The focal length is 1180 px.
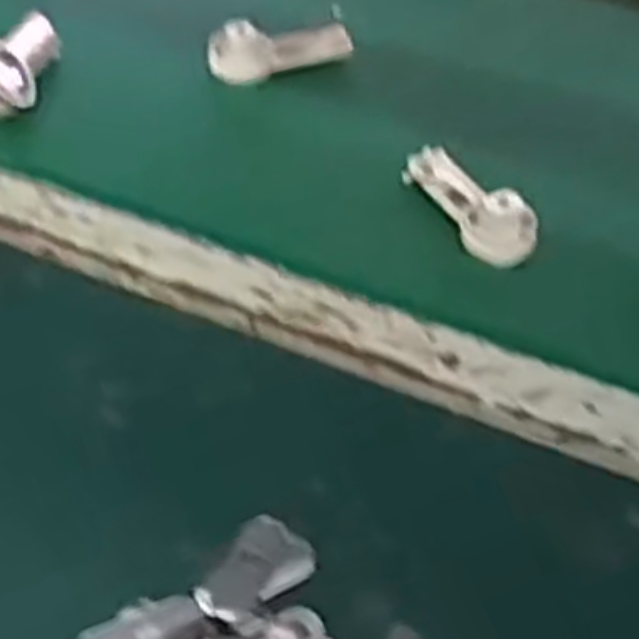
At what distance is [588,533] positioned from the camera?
514 millimetres

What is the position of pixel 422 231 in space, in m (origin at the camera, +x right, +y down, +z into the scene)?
(0.059, -0.050, 0.665)

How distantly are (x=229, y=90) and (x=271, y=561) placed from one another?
0.358m

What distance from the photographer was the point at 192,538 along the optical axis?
51.6cm

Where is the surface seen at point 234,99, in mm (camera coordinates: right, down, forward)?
(-54, -140, 746)

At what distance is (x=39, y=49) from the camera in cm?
71.7

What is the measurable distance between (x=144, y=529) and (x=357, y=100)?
320 mm

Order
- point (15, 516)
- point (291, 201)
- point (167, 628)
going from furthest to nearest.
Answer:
point (291, 201), point (15, 516), point (167, 628)

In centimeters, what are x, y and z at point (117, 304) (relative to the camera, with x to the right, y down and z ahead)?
(-10.1, -0.8, 59.3)

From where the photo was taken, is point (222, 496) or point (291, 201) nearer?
point (222, 496)

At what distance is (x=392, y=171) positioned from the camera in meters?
0.681

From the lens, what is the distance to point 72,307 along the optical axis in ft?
1.937

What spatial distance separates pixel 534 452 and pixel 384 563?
0.092m

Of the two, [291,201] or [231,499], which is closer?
[231,499]

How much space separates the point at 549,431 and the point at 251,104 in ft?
1.027

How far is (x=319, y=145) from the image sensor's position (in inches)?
28.05

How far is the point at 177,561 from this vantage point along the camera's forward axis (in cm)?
51.1

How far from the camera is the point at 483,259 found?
64.0 cm

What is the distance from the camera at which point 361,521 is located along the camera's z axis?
516mm

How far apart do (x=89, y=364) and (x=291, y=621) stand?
169 mm

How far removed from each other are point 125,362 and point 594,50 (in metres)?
0.486

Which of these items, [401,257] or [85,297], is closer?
[85,297]

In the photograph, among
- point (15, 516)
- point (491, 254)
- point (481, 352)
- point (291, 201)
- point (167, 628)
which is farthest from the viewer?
point (291, 201)
